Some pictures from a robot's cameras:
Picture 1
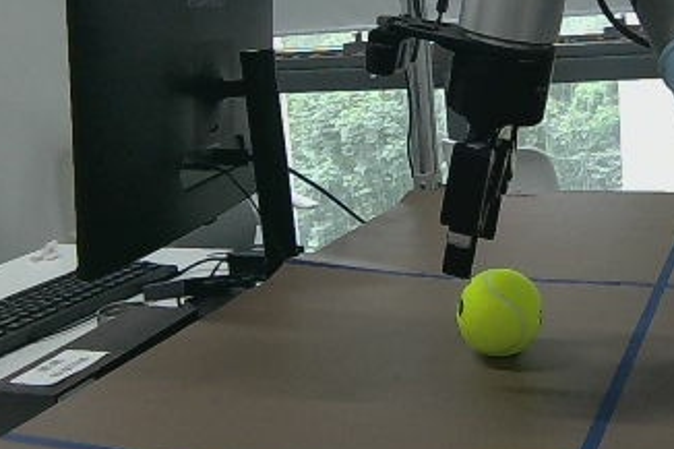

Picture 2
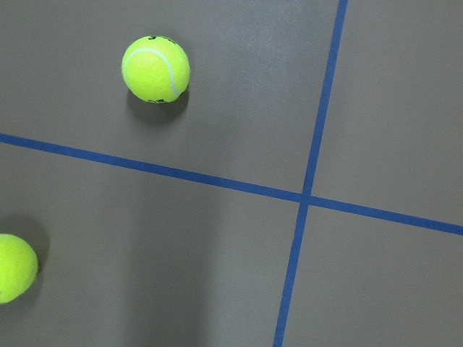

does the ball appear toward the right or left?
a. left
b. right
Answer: a
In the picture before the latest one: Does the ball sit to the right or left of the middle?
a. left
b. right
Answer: b
